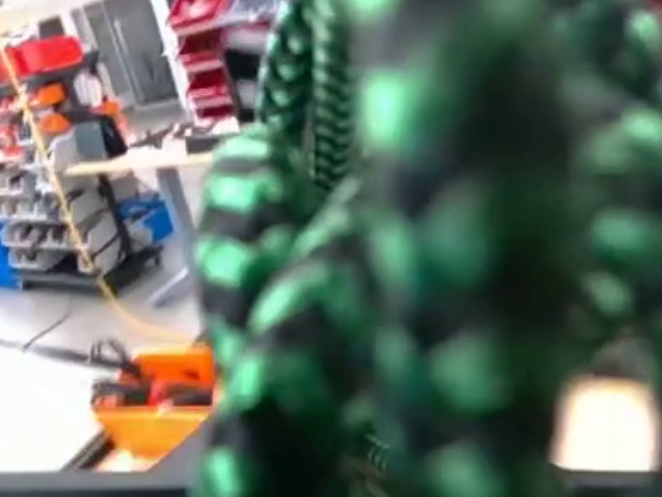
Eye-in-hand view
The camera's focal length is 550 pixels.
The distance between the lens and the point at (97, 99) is 9.1 ft.
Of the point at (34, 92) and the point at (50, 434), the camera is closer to the point at (50, 434).
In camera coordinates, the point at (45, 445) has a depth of 6.4 ft.
